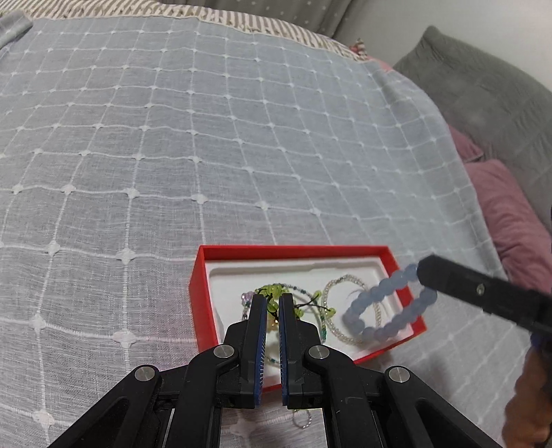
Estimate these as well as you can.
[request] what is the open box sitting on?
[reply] a grey quilted bedspread
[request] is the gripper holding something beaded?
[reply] yes, it's holding a beaded bracelet.
[request] What's the camera-distance offset of the bedspread at (x=207, y=138) beyond point (x=352, y=258)?
[reply] The range offset of the bedspread at (x=207, y=138) beyond point (x=352, y=258) is 0.115 meters.
[request] Is it point (x=268, y=39) or point (x=91, y=121) that's closer to the camera?
[reply] In the comparison between point (x=268, y=39) and point (x=91, y=121), the closer to the camera is point (x=91, y=121).
[request] 0.98 meters: is point (x=165, y=47) farther than that from the camera? (Y/N)
[reply] N
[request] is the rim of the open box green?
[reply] no, it's red
